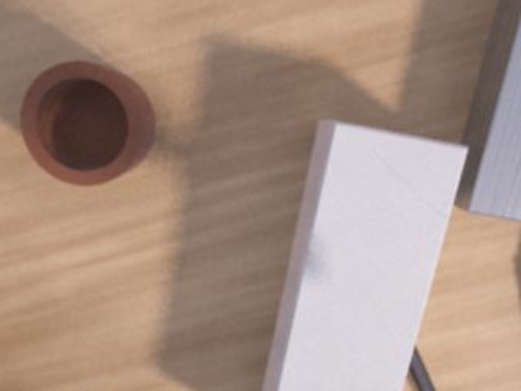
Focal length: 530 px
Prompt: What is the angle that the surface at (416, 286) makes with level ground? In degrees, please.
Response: 0

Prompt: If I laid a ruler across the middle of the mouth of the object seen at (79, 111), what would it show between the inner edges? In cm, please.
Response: 2.5

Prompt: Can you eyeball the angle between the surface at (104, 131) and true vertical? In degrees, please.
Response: 90

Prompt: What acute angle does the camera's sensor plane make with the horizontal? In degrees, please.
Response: 9

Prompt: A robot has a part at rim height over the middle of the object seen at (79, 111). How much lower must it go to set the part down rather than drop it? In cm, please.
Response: 1.5

